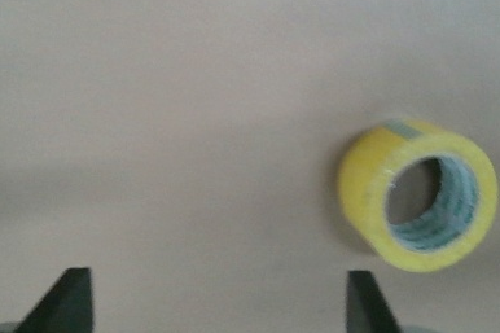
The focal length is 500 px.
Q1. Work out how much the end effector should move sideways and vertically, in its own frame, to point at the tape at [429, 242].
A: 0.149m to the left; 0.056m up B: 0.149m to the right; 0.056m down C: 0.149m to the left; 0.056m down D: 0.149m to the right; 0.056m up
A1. B

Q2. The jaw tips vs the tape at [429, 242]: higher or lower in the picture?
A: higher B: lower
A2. B

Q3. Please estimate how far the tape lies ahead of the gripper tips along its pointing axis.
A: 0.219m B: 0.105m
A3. A

